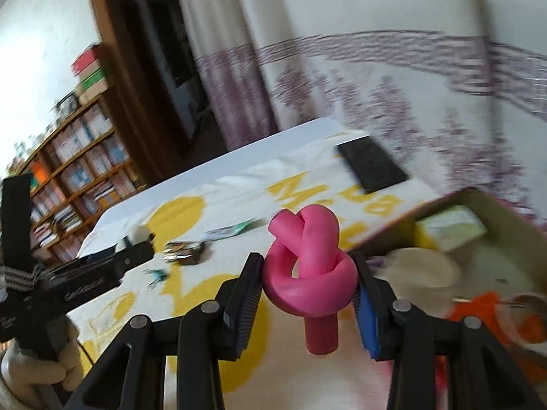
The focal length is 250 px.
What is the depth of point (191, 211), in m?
0.447
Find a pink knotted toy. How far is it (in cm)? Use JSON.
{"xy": [310, 271], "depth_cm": 10.0}
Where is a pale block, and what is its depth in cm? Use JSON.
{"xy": [451, 229], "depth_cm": 20.0}
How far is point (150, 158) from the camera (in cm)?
158.8
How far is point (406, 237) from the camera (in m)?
0.222
